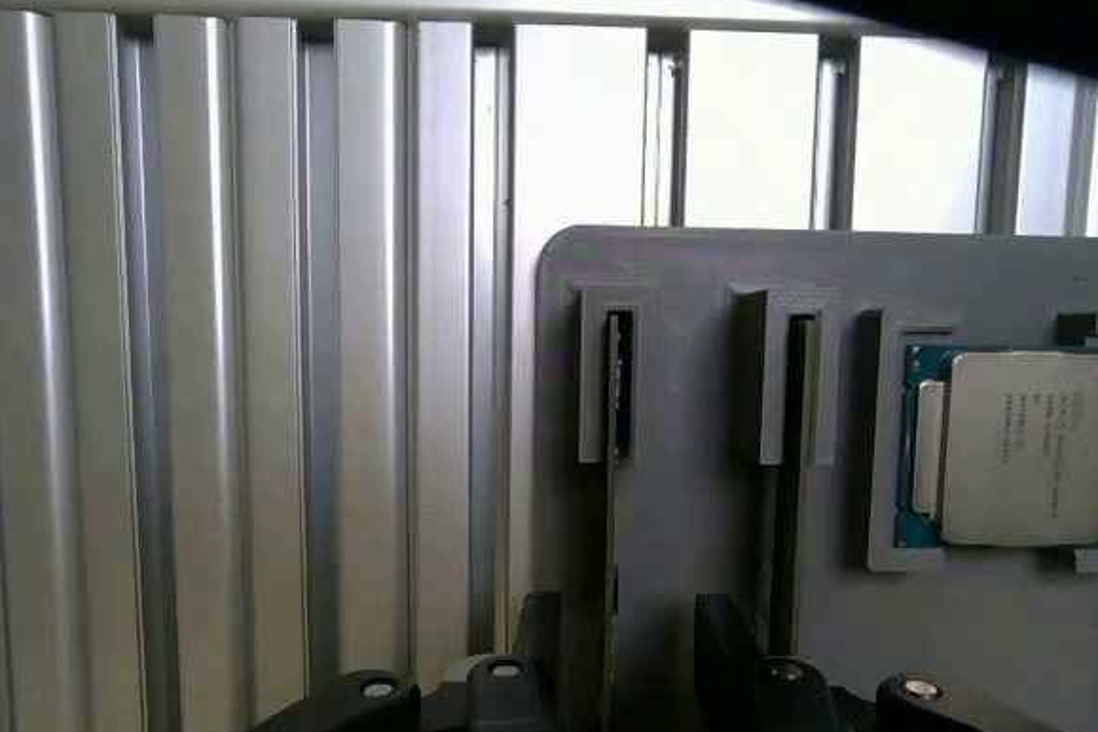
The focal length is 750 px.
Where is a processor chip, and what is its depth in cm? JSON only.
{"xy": [1030, 420], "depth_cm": 15.9}
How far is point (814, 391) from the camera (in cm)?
14.8
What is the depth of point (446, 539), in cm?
18.1
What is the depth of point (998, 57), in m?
0.174
